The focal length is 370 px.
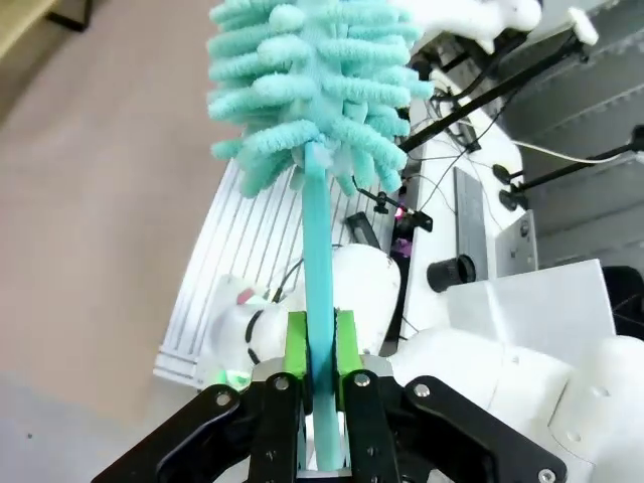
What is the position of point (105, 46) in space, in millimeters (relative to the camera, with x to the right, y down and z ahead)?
(-422, -388, 542)

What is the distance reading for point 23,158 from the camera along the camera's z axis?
43.6 cm

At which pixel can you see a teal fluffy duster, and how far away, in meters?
(313, 91), 0.102 meters

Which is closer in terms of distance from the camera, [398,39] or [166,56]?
[398,39]

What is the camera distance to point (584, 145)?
2380mm

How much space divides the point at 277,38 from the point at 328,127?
3.2cm

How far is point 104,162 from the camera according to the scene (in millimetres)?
516

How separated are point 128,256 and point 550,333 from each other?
0.737 m

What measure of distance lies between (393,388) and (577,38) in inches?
20.99

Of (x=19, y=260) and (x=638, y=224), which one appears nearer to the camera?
(x=19, y=260)

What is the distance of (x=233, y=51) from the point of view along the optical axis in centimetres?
10.3

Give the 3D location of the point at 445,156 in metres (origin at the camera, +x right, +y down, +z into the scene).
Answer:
(0.386, -0.287, 1.088)

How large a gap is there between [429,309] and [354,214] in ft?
1.007

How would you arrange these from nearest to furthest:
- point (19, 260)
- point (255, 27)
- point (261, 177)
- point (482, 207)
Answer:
point (255, 27) → point (261, 177) → point (19, 260) → point (482, 207)

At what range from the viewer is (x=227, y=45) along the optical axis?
10.2 cm

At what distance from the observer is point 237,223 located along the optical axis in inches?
30.69

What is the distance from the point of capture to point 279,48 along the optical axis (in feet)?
0.308

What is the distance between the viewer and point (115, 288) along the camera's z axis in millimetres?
491
